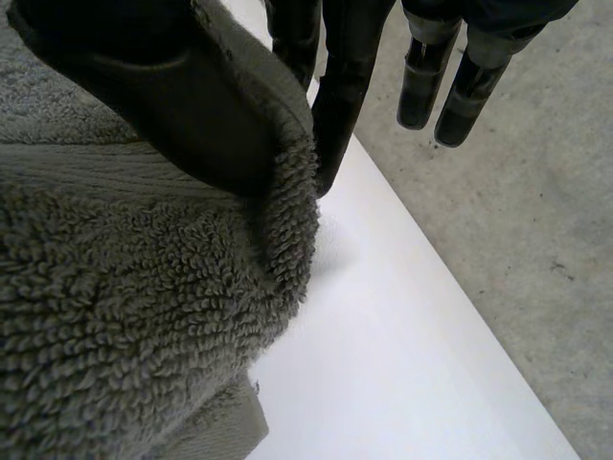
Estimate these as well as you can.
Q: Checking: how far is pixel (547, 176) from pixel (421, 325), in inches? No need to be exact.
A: 10
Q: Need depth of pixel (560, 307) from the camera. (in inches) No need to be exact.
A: 17
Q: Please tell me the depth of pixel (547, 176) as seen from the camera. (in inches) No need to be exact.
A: 17
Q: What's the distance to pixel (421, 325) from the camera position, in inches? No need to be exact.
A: 13
